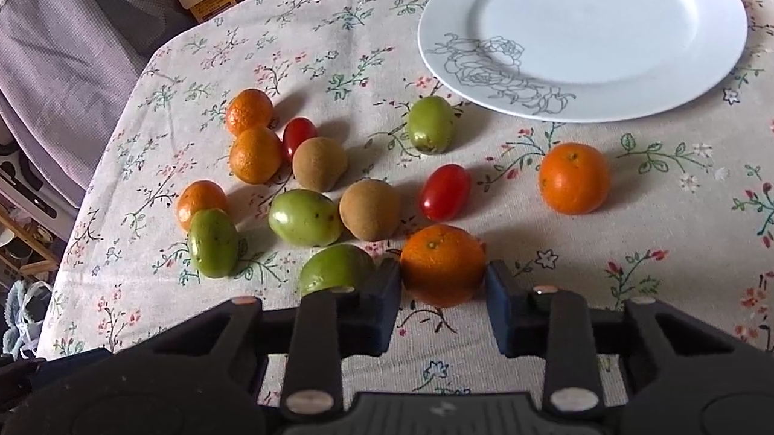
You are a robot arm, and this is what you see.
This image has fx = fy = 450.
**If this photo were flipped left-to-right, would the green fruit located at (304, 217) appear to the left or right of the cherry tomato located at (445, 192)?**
right

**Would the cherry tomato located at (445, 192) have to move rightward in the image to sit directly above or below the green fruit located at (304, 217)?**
no

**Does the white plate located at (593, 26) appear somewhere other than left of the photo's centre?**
yes

